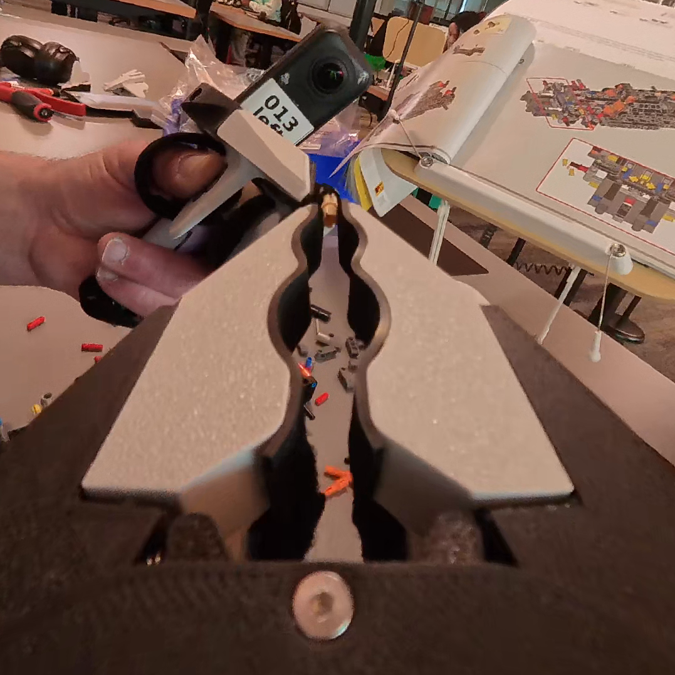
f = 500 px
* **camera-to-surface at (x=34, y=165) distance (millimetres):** 250
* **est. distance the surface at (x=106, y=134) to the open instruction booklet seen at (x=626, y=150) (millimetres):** 759
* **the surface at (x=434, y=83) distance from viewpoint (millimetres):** 516
